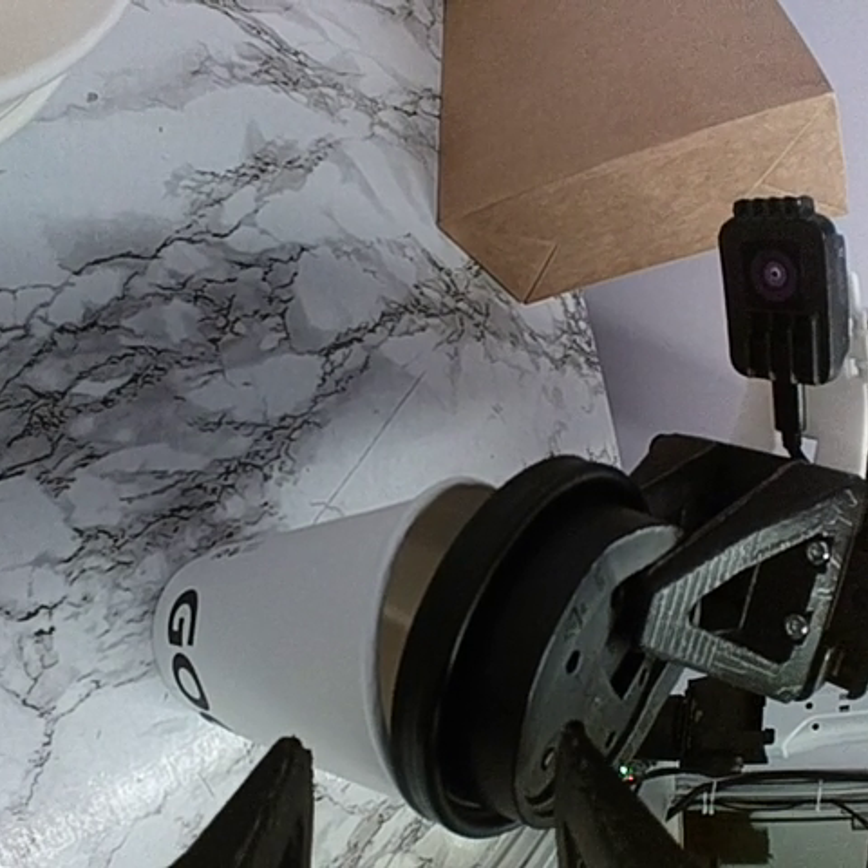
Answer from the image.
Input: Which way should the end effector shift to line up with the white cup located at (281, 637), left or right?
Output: left
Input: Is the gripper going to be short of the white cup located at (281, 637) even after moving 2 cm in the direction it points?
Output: yes
